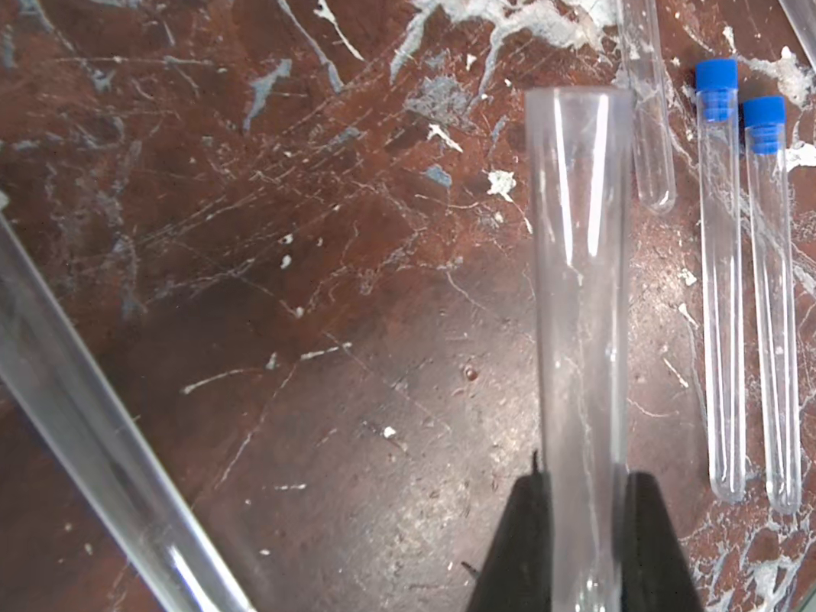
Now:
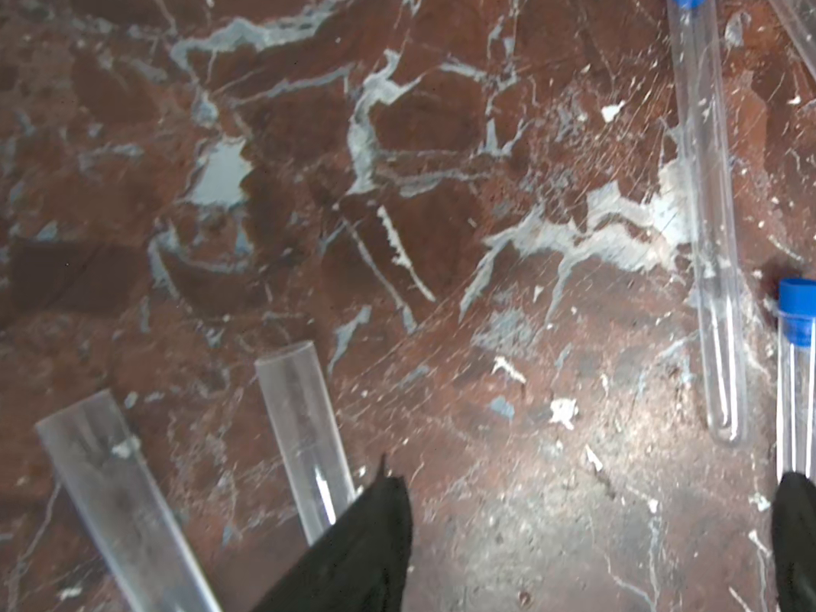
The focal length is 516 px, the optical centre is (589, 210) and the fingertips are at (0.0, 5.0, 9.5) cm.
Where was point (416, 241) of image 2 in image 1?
out of view
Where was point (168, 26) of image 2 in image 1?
out of view
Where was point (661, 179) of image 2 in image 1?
out of view
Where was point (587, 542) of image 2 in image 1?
[530, 316]
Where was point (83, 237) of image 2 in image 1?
out of view
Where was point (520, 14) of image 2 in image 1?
out of view
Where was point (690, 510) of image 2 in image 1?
[626, 284]
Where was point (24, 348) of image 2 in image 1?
out of view
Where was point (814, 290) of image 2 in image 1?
[727, 64]
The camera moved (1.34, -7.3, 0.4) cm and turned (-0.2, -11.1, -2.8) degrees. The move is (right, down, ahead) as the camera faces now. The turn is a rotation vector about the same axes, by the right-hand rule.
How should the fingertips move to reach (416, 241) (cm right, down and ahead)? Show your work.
Same point in image 1: out of view, so can't triangulate
Depth by eye ~ 16.1 cm
Right of the camera = (x - centre x) * depth / focal length = (416 - 589) * 16.1 / 516 = -5.4 cm
Down from the camera = (y - centre y) * depth / focal length = (241 - 210) * 16.1 / 516 = 1.0 cm
Offset = (right, down, depth) - fingertips = (-5.4, 1.0, 16.1) - (0.0, 5.0, 9.5) = (-5.4, -4.0, 6.6) cm
Between the fingers? no
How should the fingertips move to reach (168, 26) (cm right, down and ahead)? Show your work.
Same point in image 1: out of view, so can't triangulate
Depth by eye ~ 14.6 cm
Right of the camera ~ -12.0 cm
Down from the camera ~ -4.9 cm
Offset = (right, down, depth) - fingertips = (-12.0, -4.9, 14.6) - (0.0, 5.0, 9.5) = (-12.0, -9.9, 5.1) cm
Between the fingers? no
